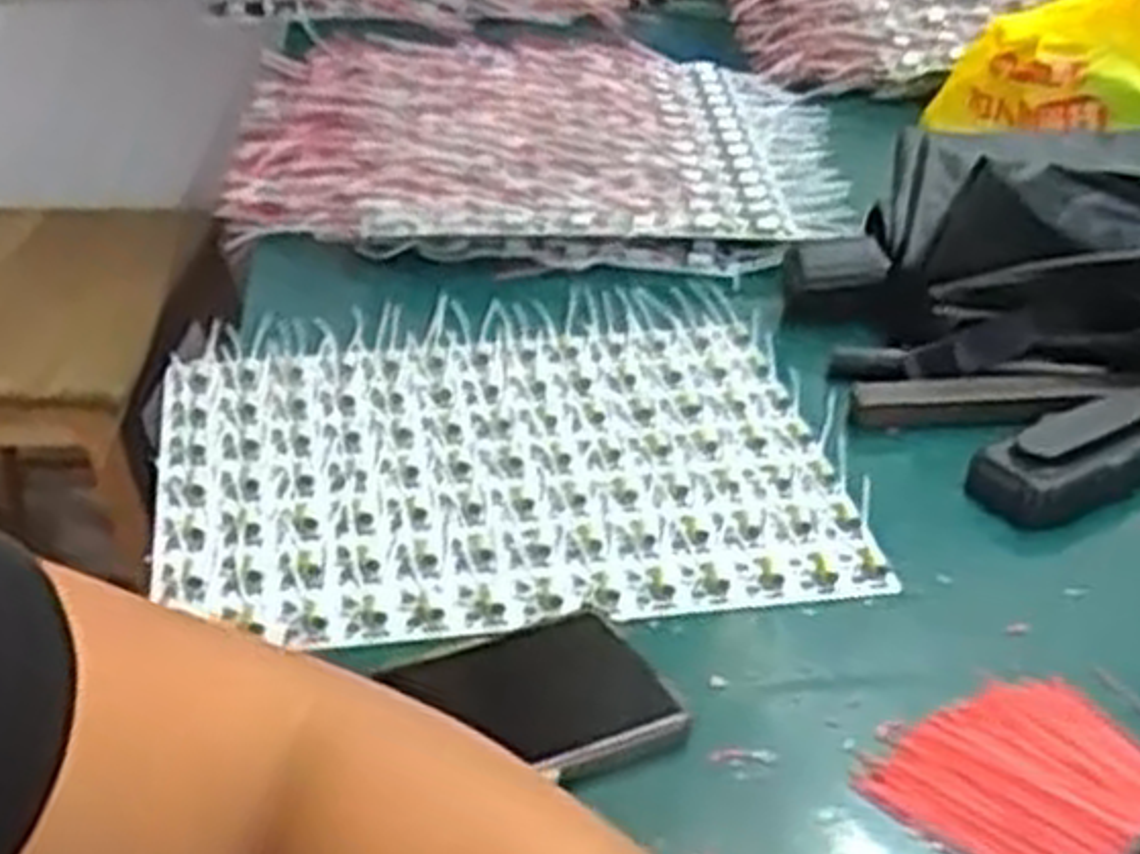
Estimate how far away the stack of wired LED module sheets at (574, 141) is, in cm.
99.0
